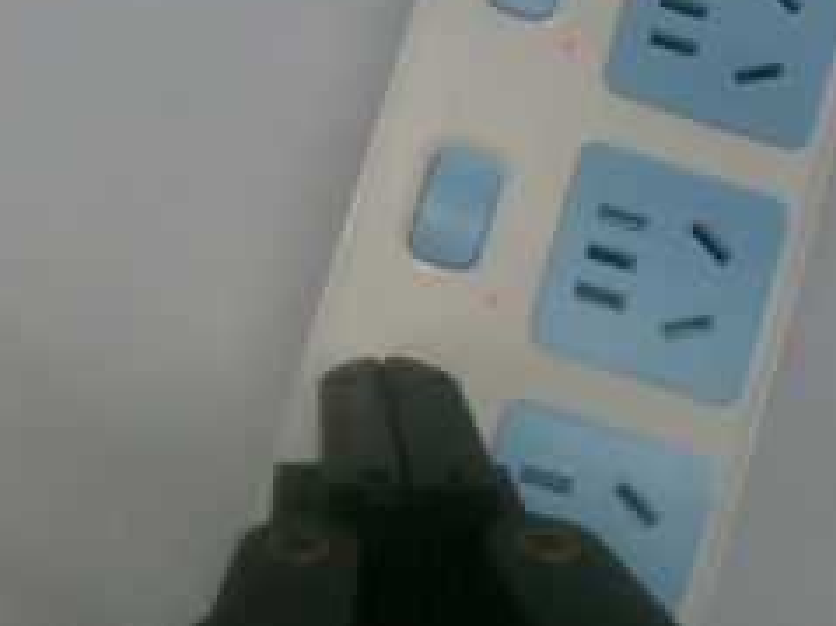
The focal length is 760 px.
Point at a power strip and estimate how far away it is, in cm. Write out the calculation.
Pixel: (568, 260)
Edge pixels: (366, 169), (793, 291)
Apparent span = √((793 − 366)² + (291 − 169)²) = 444 px
Physical span ≈ 7.1 cm
Distance from the camera = focal length × physical span ÷ apparent span = 760 × 7.1 ÷ 444 = 12.2 cm
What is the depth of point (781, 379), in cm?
15.0
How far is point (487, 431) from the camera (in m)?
0.118
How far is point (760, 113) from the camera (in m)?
0.122
